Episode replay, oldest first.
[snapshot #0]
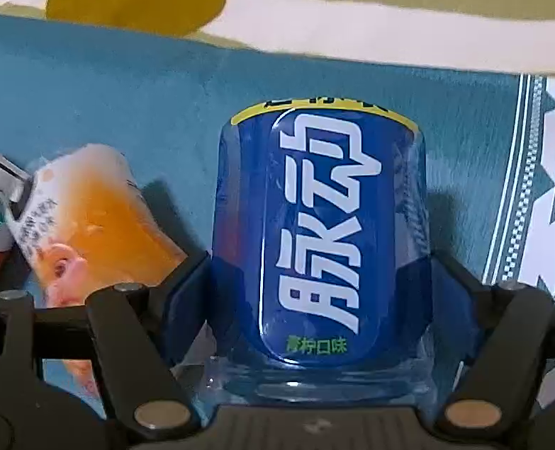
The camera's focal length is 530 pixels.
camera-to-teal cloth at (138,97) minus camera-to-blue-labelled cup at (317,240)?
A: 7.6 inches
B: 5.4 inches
B
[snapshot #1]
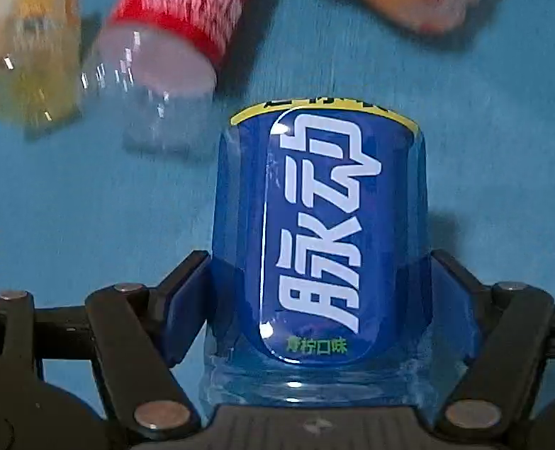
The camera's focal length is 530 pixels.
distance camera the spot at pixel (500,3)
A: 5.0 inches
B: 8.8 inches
B
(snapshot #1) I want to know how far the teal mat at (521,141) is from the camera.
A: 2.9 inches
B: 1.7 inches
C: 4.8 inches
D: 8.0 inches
D
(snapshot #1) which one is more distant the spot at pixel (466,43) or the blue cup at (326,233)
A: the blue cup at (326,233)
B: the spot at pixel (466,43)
B
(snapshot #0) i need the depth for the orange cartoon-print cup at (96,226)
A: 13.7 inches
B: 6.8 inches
B
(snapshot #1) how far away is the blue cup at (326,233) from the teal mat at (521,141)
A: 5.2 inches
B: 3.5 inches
A
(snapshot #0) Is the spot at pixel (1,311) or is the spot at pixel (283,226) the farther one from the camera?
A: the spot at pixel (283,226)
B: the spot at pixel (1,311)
A
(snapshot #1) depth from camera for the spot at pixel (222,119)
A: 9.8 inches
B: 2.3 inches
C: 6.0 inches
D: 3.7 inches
A
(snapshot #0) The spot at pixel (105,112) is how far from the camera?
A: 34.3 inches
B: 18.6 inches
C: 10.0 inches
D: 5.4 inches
C
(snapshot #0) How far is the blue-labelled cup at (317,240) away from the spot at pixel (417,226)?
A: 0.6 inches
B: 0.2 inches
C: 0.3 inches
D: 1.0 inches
D
